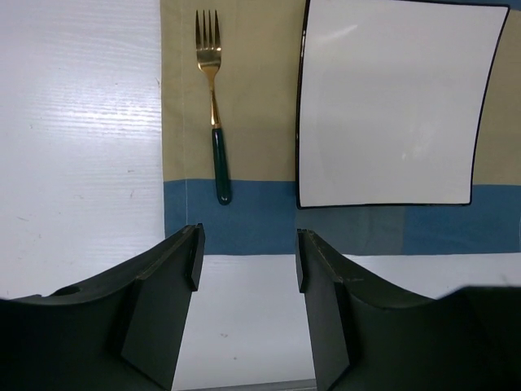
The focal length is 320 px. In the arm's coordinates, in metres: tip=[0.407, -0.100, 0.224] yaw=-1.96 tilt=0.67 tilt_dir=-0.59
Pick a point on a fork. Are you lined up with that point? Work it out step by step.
Fork: pixel (213, 106)
Spot straight below the gripper: (226, 171)
Offset right in the picture ≈ -0.012 m
Offset up in the picture ≈ 0.068 m
Picture right, in the arm's axes = (cos(yaw), sin(yaw)) = (cos(-1.96), sin(-1.96)) = (-0.379, -0.925)
Picture up, in the arm's axes = (-sin(yaw), cos(yaw)) = (0.925, -0.379)
Move = offset right * picture right + offset up * picture up = -0.012 * (-0.379, -0.925) + 0.068 * (0.925, -0.379) = (0.067, -0.015) m
New position = tip + move = (0.407, -0.100) + (0.067, -0.015) = (0.474, -0.115) m
Length of the move = sqrt(0.067^2 + (-0.015)^2) = 0.069 m
Lined up (within 0.02 m)? 0.069 >= 0.02, so no
